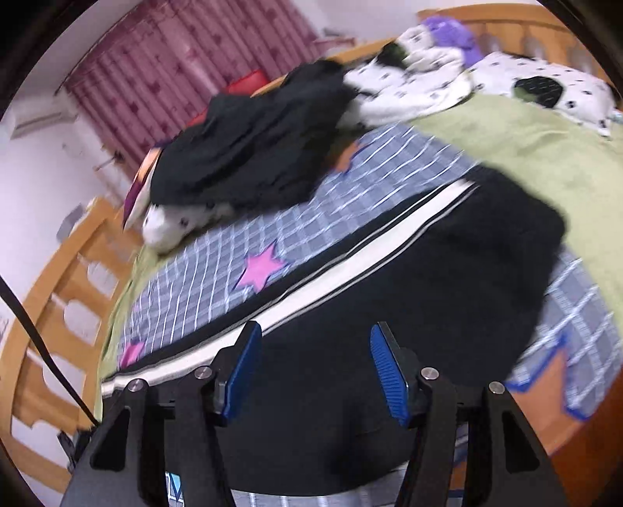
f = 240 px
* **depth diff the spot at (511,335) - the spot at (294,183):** -31.7cm
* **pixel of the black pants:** (448,281)
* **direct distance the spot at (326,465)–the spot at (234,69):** 258.1cm
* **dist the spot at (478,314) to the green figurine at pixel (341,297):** no green figurine in view
